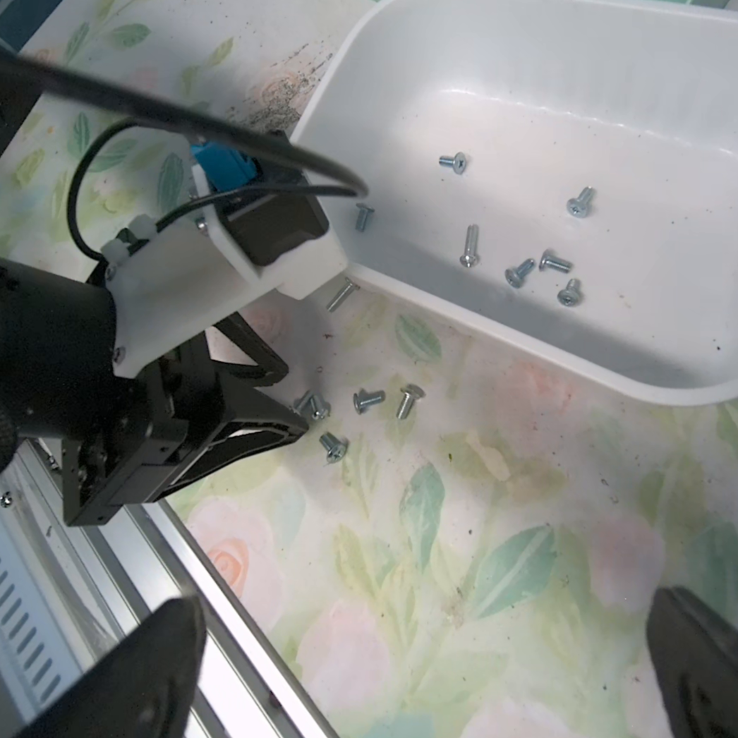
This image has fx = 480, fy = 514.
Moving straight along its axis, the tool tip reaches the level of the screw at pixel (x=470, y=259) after 8.0 in.
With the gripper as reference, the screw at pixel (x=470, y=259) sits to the right.
